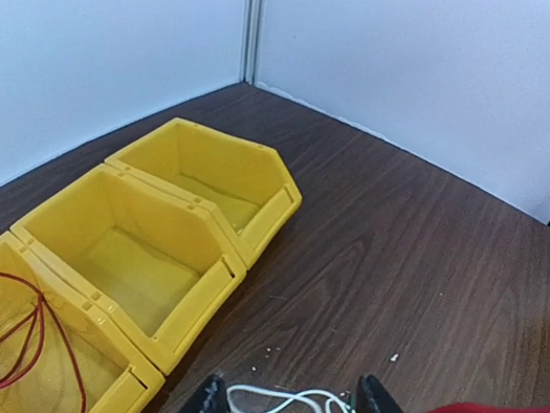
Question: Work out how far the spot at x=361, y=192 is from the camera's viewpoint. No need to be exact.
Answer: Approx. 47 cm.

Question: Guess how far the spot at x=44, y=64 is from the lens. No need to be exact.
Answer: Approx. 41 cm.

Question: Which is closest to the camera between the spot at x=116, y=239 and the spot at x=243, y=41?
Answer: The spot at x=116, y=239.

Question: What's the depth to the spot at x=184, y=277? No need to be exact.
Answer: Approx. 33 cm.

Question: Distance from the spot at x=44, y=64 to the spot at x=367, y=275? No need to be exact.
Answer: Approx. 52 cm.

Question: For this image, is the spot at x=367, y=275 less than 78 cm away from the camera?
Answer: Yep.

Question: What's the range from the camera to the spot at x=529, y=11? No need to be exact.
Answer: Approx. 38 cm.

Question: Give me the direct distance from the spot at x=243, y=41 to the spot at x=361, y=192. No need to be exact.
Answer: Approx. 47 cm.

